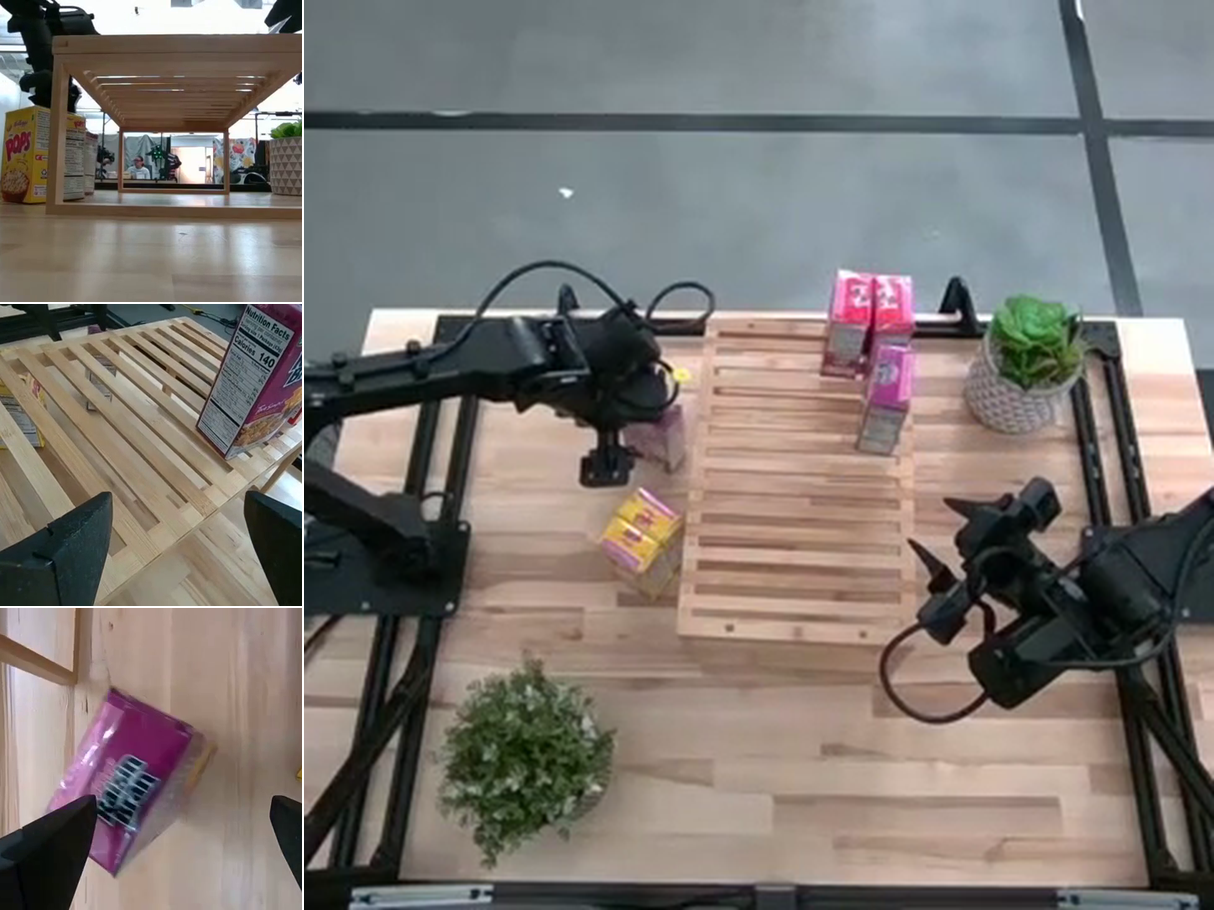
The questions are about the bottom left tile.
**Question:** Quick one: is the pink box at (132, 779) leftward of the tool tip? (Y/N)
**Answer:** Y

